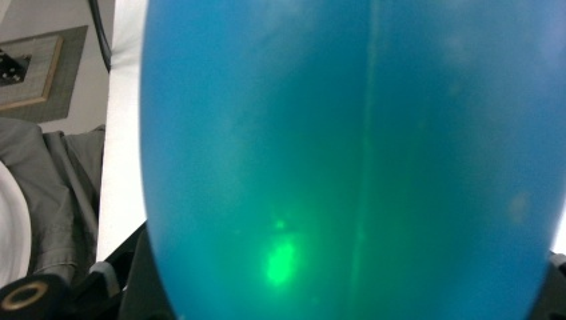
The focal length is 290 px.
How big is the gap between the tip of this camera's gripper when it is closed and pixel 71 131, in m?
1.42

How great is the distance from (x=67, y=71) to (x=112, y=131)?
139.6 centimetres

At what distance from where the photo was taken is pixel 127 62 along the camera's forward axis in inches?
15.10

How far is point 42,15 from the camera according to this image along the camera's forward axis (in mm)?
1619

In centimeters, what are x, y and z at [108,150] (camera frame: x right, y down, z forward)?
(-19.3, -1.1, 32.0)

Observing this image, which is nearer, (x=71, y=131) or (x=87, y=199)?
(x=87, y=199)

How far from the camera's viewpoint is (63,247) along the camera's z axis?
28.6 cm

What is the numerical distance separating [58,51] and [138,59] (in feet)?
4.80

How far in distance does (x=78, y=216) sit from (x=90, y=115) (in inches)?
44.21

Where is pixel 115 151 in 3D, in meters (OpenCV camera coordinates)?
(-0.184, -0.009, 0.319)

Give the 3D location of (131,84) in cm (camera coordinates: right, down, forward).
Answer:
(-19.0, -9.4, 36.2)

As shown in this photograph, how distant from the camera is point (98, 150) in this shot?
0.37 m

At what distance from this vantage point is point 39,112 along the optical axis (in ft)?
4.18

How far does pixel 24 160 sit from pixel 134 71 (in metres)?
0.16

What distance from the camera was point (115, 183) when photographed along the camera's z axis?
0.981 ft

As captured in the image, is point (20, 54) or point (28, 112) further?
point (20, 54)

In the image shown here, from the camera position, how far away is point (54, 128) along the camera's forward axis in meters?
1.22

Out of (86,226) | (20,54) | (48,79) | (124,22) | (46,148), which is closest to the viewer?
(86,226)

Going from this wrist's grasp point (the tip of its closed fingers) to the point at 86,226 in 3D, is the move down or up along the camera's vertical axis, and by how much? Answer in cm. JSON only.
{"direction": "down", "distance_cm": 6.6}

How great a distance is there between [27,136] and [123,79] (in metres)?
0.13

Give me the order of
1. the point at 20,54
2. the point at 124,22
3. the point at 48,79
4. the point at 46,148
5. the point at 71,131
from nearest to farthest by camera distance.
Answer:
1. the point at 46,148
2. the point at 124,22
3. the point at 71,131
4. the point at 48,79
5. the point at 20,54

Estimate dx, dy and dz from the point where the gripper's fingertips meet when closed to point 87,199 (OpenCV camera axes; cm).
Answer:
(-23.5, 4.0, 22.1)

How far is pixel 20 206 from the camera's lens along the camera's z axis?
0.30m

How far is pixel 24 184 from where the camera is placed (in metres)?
0.31

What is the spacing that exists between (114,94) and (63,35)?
1594mm

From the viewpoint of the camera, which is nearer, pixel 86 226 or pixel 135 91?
pixel 86 226
